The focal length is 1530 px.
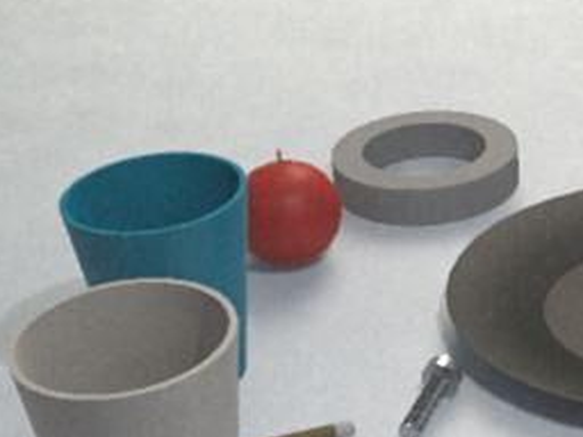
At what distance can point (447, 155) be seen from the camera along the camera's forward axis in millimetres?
968

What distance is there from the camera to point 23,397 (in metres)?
0.577

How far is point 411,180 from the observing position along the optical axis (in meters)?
0.889

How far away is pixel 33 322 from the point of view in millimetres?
611

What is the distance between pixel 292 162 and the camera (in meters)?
0.853

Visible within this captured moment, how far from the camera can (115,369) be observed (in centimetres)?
64.1

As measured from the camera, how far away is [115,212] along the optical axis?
769 mm

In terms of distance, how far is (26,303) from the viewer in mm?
860
